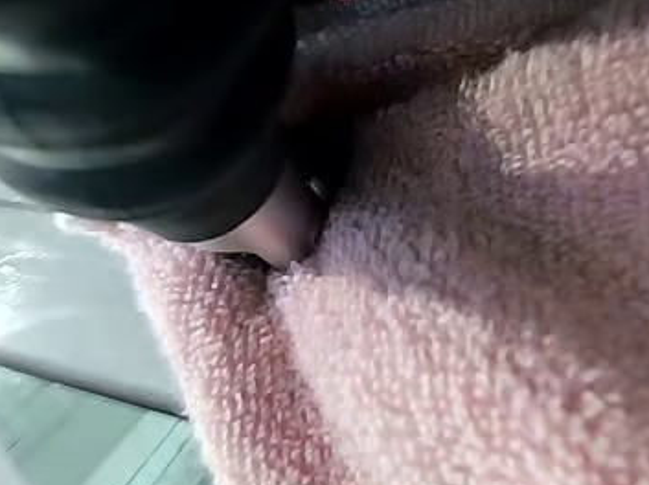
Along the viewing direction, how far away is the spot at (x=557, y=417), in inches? Looks like 3.2 inches.
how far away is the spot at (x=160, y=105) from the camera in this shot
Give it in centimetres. Around 6.9 centimetres.
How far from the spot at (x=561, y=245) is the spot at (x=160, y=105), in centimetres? My estimate is 6.2 centimetres.
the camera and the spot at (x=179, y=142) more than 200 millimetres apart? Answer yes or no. no
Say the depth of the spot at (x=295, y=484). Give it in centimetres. It's 8.8 centimetres away.
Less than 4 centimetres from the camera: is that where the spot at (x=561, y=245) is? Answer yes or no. no
